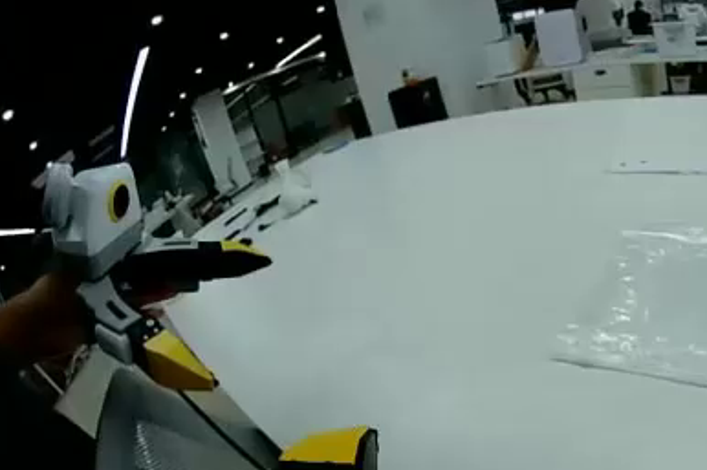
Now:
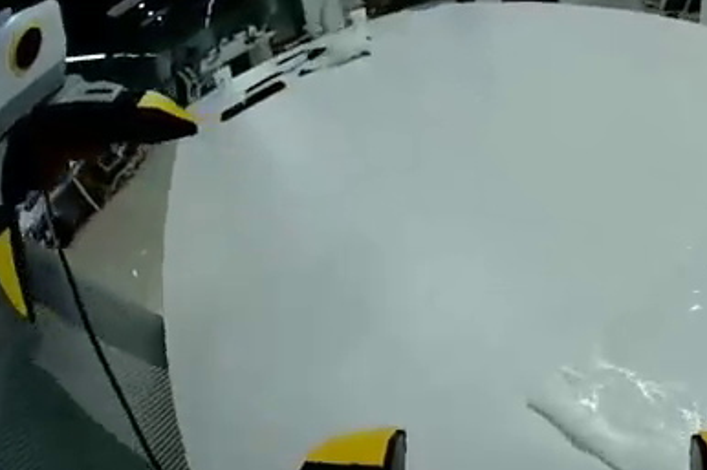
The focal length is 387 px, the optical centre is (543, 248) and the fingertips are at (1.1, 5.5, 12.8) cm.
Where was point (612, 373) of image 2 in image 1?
[571, 346]
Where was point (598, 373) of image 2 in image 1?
[562, 348]
